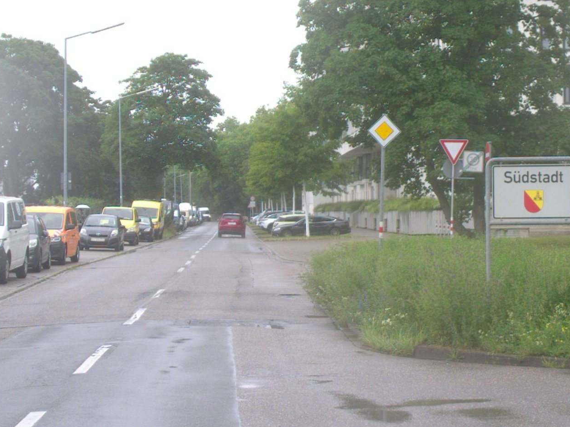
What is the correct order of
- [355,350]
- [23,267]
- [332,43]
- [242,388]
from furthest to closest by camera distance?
[332,43]
[23,267]
[355,350]
[242,388]

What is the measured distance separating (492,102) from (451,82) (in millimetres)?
1587

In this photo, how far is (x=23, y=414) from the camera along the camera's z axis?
1170 centimetres

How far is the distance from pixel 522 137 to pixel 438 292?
4085cm

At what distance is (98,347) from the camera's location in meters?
17.6

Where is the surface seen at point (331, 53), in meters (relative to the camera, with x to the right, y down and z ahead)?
(1.67, -5.74, 56.50)

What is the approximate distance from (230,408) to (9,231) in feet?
76.8

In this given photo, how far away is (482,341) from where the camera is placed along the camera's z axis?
53.3ft

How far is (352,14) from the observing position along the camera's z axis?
59.0 metres

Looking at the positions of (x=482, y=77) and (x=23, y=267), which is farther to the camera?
(x=482, y=77)

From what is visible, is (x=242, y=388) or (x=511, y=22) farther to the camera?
(x=511, y=22)

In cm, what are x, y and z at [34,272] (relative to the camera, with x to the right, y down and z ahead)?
(-611, 144, 3810)

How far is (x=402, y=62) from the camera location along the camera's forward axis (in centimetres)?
5464

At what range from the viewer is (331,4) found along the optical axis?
188 feet

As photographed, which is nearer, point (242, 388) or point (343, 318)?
point (242, 388)

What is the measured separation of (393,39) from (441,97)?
109 inches

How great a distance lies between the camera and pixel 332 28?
5720 cm

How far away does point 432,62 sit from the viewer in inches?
2166

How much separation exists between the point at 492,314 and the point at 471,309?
0.33m

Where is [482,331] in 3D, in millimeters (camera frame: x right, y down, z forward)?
(2061, 1216, 16314)

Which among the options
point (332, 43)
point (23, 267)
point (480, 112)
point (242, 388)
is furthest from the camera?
point (332, 43)

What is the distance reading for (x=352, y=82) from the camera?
179 feet

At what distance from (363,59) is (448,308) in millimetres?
38250
